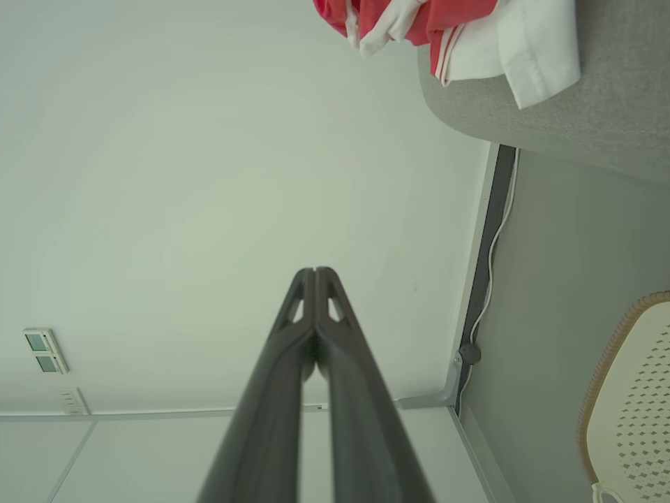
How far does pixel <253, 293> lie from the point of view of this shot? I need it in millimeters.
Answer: 879
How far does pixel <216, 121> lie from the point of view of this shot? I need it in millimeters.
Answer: 687
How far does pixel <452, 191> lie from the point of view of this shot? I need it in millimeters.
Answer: 871
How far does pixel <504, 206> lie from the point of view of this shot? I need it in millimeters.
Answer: 762
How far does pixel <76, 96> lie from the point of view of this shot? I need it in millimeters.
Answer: 598
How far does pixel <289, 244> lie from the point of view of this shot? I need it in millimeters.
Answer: 844
